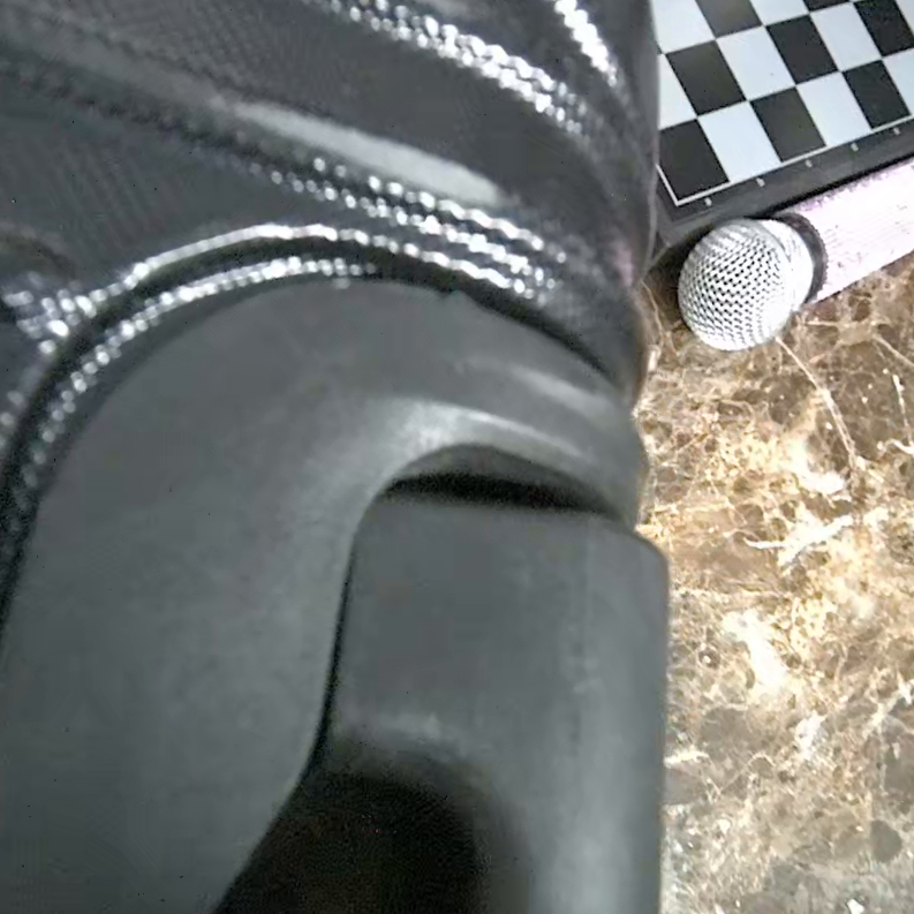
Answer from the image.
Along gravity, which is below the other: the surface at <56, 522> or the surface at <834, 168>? It's the surface at <834, 168>.
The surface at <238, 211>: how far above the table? It's 0.223 m up.
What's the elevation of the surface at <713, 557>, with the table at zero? It's 0.000 m up.
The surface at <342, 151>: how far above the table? It's 0.224 m up.
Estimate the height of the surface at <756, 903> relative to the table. Its height is 0.000 m.
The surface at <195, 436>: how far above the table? Its height is 0.219 m.
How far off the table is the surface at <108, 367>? It's 0.220 m up.
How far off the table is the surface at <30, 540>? It's 0.217 m up.
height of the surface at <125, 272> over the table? It's 0.222 m up.
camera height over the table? The camera is at 0.283 m.
